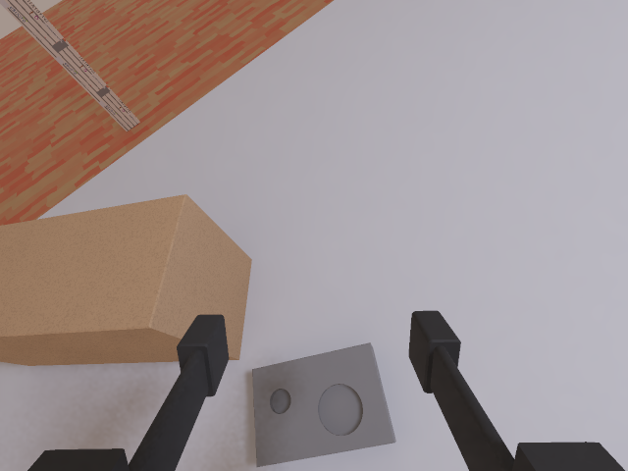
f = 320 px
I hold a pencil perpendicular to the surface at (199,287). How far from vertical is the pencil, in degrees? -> 90
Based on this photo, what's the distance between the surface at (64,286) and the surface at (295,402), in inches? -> 6
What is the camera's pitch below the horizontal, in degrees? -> 56
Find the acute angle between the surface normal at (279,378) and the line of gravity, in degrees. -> 0
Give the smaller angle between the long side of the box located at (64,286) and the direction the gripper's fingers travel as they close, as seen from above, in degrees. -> 2
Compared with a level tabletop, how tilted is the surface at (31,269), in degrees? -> 0
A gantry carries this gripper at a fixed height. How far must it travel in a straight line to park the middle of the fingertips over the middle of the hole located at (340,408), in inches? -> 1
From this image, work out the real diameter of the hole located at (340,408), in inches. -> 1
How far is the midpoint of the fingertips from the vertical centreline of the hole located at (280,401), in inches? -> 2
